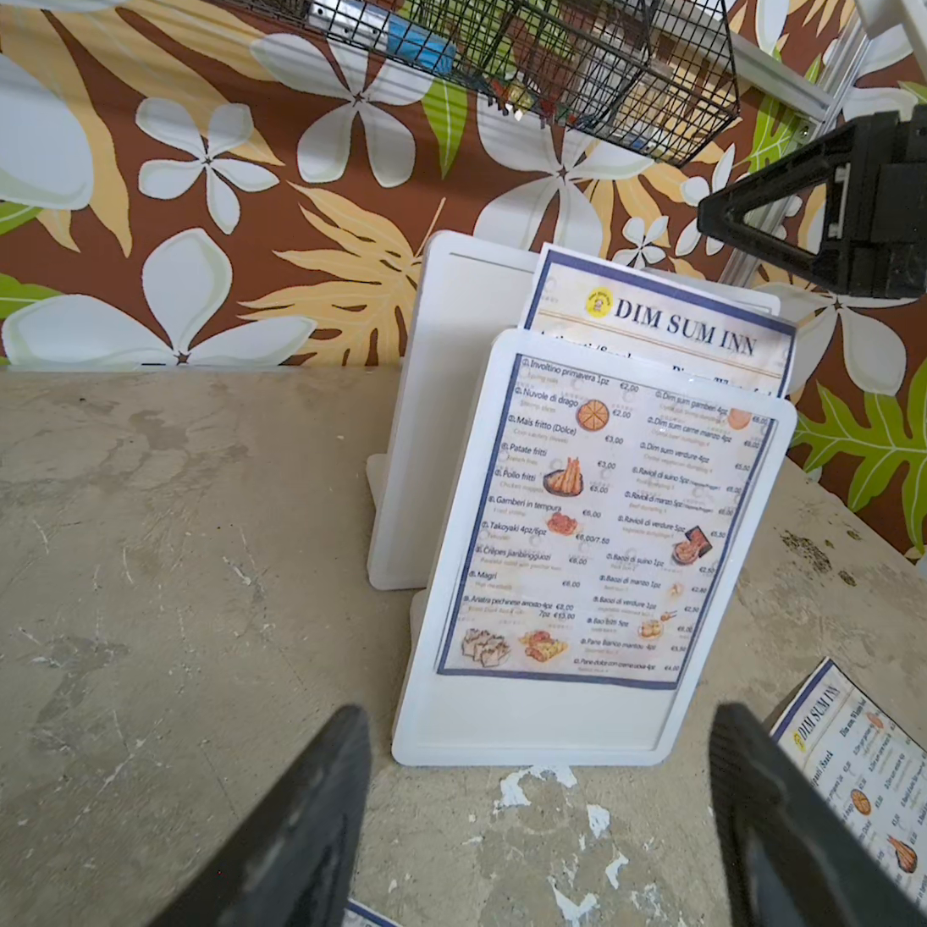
In image terms, the vertical direction the menu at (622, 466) must move to reach the menus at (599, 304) is up.
Compared with the jaws, the menu is further to the right in the image.
The gripper lines up with the menus by moving to the right.
